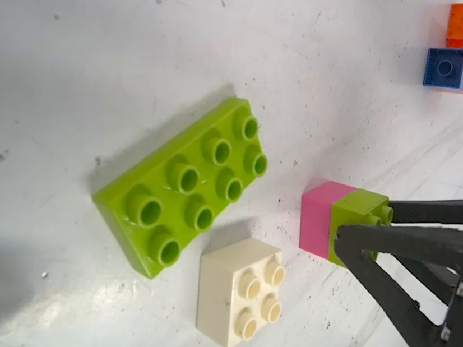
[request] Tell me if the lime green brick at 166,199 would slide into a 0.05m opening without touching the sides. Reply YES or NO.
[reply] YES
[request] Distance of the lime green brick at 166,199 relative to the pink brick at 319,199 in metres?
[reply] 0.103
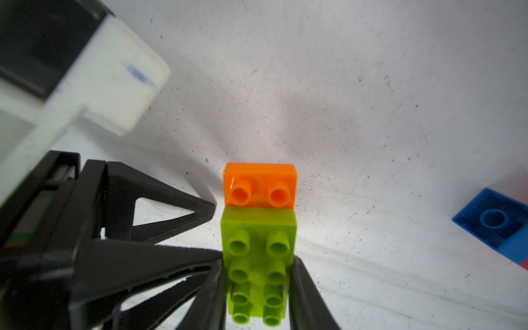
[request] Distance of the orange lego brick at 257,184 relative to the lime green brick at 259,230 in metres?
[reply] 0.018
